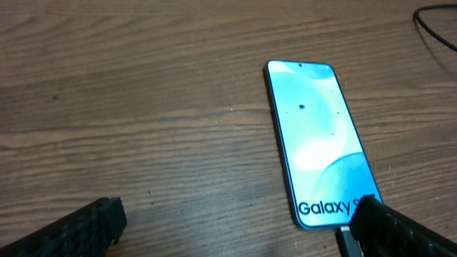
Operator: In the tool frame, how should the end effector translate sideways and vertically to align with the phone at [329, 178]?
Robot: Move the gripper 7.9 centimetres right and 4.2 centimetres down.
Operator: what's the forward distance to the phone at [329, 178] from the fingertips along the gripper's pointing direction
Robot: It's 7.5 centimetres.
